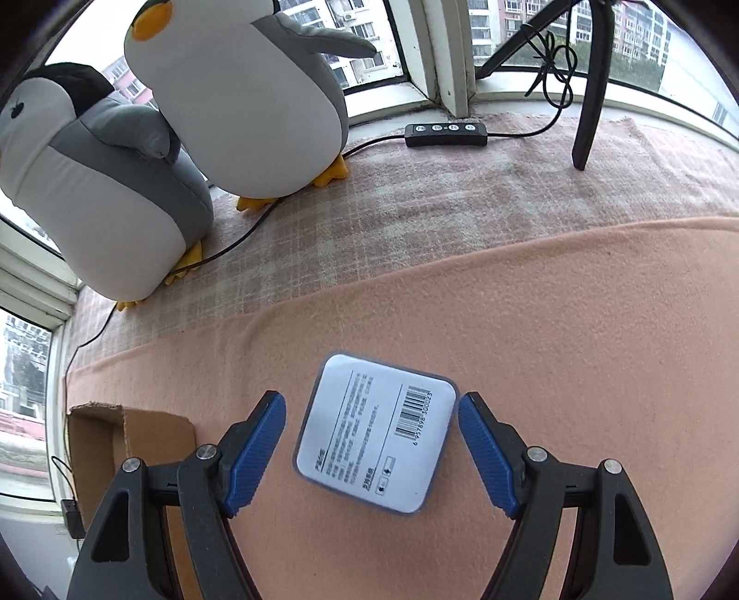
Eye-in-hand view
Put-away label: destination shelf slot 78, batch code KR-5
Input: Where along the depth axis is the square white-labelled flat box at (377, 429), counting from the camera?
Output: around 124 millimeters
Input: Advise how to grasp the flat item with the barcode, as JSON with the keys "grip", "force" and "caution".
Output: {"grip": "close the fingers on two opposite sides", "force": "gentle but firm", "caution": "keep it level and avoid scraping the label"}
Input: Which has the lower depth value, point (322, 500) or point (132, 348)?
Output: point (322, 500)
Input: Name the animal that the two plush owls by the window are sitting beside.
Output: They're penguins, not owls; no other animal is visible.
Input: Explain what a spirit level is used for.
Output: A spirit level is used to check whether a surface is truly horizontal or vertical.
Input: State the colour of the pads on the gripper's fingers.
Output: Blue
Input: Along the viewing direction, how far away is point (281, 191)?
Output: around 204 millimeters
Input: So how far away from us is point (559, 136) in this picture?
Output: around 178 millimeters
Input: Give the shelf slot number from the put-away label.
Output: Slot 78
